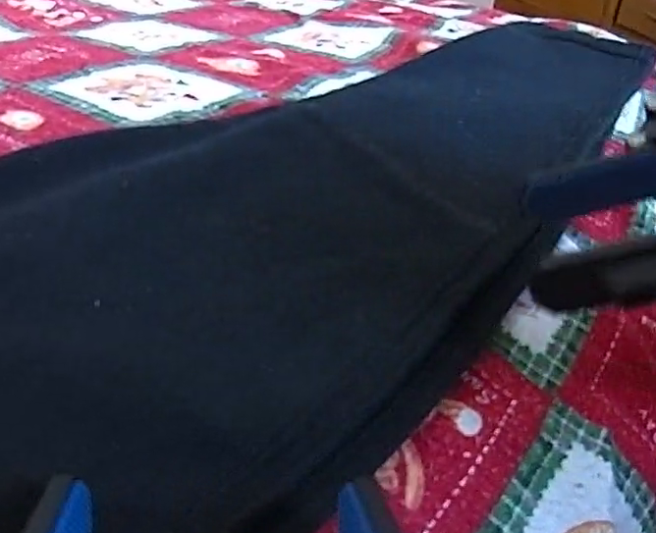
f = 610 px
> Does the spot at pixel [250, 332] appear deeper in the image than the spot at pixel [139, 487]? Yes or no?
Yes
> Is the spot at pixel [94, 113] more than 200 millimeters from where the picture was taken? Yes or no?
Yes
> Which is the far one, the spot at pixel [516, 107] or the spot at pixel [497, 364]?
The spot at pixel [516, 107] sits farther back.
> How far are the spot at pixel [139, 487] and the spot at pixel [644, 381] from each other?
186 millimeters or so.
> Tell me the distance between the camera and the spot at pixel [496, 402].
It's 183 millimeters away.
> What's the camera's distance to the spot at pixel [644, 381]?
Around 207 millimeters.
